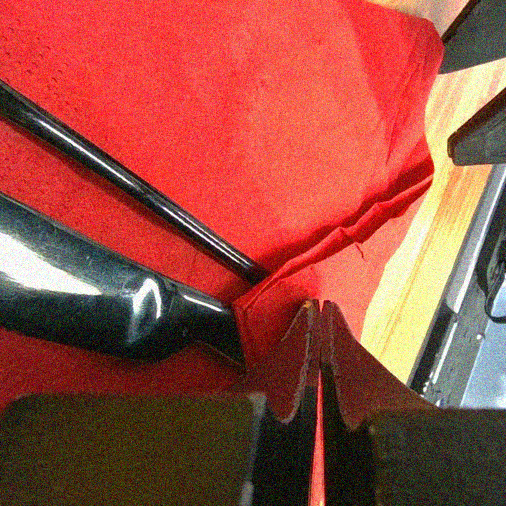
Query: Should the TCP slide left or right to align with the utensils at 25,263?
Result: left
